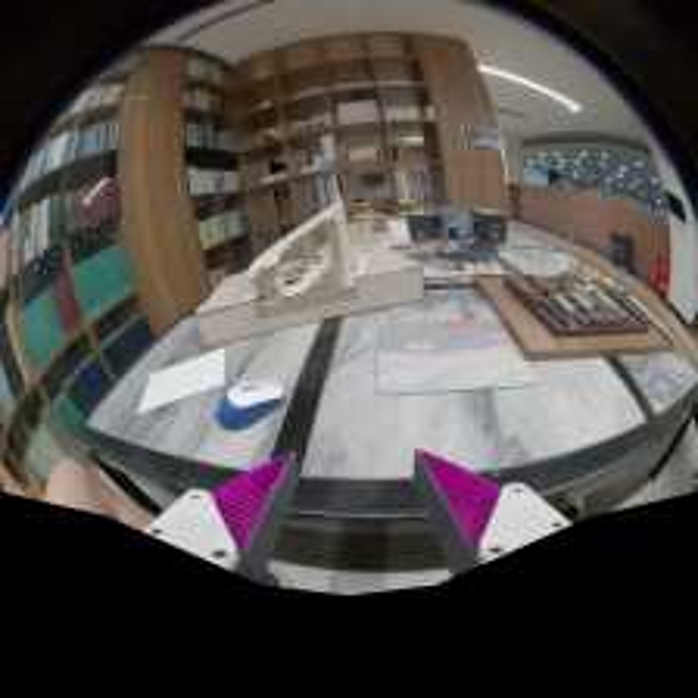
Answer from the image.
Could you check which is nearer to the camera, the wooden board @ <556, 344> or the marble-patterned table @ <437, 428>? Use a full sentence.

Comparing the wooden board @ <556, 344> with the marble-patterned table @ <437, 428>, the nearer to the camera is the marble-patterned table.

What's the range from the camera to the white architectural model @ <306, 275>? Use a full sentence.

The white architectural model @ <306, 275> lies at roughly 630 mm from the camera.

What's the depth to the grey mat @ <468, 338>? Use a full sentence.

The depth at the grey mat @ <468, 338> is 478 mm.

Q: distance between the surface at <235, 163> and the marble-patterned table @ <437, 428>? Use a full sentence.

distance from the surface at <235, 163> to the marble-patterned table @ <437, 428> is roughly 3458 mm

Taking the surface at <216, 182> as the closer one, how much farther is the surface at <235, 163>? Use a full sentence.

The difference in camera distance, the surface at <235, 163> minus the surface at <216, 182>, is 455 mm.

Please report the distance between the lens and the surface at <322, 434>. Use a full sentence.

Seen from the camera, the surface at <322, 434> lies at a depth of 336 mm.

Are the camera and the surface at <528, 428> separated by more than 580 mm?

No.

